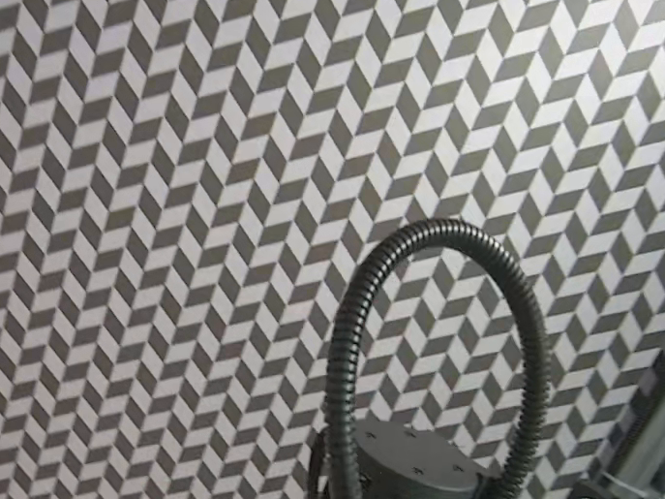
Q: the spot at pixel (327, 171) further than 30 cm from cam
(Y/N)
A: Y.
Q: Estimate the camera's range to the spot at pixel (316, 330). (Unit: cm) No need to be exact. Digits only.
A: 67
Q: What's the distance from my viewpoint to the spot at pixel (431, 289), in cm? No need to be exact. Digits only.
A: 68
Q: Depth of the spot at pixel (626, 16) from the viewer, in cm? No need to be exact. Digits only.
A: 68
